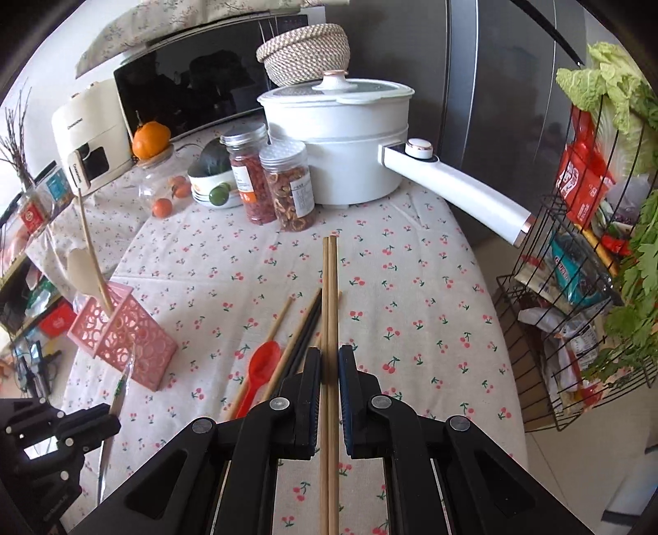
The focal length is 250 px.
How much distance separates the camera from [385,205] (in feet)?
1.23

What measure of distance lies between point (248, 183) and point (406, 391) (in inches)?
12.33

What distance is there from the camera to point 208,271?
31.6cm

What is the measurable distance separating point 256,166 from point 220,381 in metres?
0.26

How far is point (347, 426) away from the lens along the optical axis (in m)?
0.07

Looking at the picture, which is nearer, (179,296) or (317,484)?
(317,484)

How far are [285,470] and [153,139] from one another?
521 mm

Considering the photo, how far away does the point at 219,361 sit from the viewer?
23.8 cm

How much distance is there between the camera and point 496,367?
20.7cm

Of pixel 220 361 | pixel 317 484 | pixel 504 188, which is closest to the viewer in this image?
pixel 317 484

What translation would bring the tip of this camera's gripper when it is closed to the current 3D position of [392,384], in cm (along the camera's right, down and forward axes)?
(5.4, 4.9, 8.5)

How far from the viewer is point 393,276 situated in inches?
11.44

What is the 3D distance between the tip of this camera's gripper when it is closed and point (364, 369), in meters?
0.11

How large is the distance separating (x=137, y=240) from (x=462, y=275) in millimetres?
550

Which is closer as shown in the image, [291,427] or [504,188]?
[291,427]

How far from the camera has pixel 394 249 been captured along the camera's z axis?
12.50 inches

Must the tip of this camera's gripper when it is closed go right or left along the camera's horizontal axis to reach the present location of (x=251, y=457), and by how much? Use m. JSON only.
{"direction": "left", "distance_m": 0.022}

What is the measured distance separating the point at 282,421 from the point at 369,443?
2.8cm

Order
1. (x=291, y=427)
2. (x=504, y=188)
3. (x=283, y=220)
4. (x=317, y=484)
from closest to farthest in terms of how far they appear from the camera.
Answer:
1. (x=291, y=427)
2. (x=317, y=484)
3. (x=283, y=220)
4. (x=504, y=188)

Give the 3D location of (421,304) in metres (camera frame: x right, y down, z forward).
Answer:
(0.098, 0.016, 0.264)

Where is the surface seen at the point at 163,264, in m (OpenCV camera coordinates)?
(-0.262, -0.040, 0.332)

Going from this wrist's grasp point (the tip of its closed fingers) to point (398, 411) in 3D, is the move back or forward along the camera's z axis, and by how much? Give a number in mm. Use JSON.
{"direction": "back", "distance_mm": 55}

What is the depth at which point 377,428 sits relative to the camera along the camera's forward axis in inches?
2.83

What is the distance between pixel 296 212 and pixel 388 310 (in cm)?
17.4

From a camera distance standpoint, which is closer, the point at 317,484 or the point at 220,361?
the point at 317,484

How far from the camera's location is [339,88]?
27.3cm

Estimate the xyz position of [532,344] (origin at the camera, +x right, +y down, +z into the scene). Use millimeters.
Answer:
(334, 91, 316)
